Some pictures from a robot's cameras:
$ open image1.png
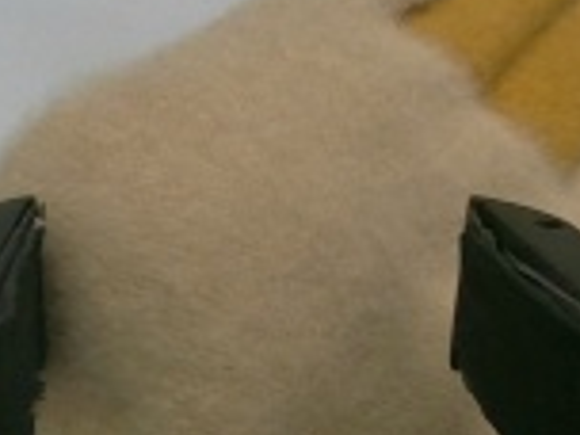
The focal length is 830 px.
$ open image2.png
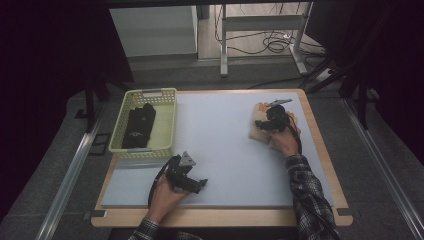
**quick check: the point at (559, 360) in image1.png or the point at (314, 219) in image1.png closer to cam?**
the point at (559, 360) in image1.png

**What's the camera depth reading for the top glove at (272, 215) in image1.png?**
about 4.4 in

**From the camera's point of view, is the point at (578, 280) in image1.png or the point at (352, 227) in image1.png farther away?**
the point at (352, 227) in image1.png

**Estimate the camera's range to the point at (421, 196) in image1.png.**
about 4.8 in

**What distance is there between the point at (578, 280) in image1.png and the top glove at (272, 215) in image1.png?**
about 1.7 in

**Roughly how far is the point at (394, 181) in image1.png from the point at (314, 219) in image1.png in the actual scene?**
about 0.6 in

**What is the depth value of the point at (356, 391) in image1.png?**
about 4.0 in

